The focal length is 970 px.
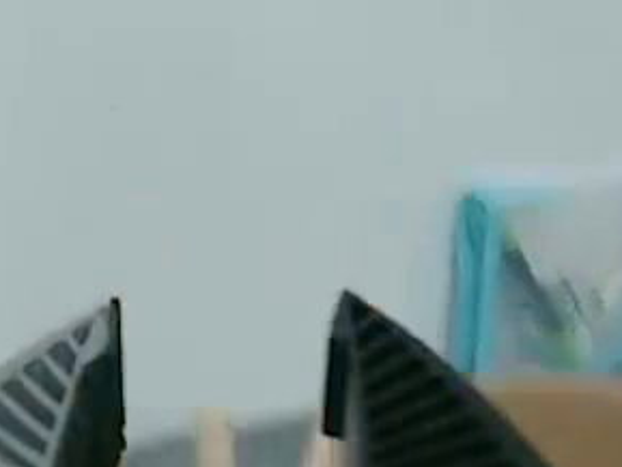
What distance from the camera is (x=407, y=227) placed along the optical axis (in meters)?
0.540

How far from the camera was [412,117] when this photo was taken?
0.515 m

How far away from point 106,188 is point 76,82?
5.2 centimetres

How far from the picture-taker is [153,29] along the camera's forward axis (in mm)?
417

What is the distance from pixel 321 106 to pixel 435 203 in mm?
100

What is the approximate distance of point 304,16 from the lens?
1.504 ft

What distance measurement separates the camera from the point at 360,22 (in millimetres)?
478

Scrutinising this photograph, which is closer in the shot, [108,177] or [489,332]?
[108,177]

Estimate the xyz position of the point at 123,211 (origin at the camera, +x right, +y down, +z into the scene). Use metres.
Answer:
(-0.086, -0.010, 0.440)

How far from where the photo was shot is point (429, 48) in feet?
1.661

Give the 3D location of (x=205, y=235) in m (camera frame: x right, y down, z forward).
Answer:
(-0.051, 0.001, 0.470)

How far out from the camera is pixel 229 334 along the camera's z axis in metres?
0.498

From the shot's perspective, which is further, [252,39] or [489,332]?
[489,332]

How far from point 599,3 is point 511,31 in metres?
0.066

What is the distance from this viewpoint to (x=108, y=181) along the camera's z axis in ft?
1.413

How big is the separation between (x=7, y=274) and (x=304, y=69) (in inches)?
6.70

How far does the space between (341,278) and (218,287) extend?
0.243ft

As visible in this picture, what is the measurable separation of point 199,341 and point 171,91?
0.131 meters

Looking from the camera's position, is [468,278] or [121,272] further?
[468,278]

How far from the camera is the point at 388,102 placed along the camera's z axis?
50.3 centimetres

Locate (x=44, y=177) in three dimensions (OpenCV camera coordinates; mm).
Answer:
(-115, -24, 412)
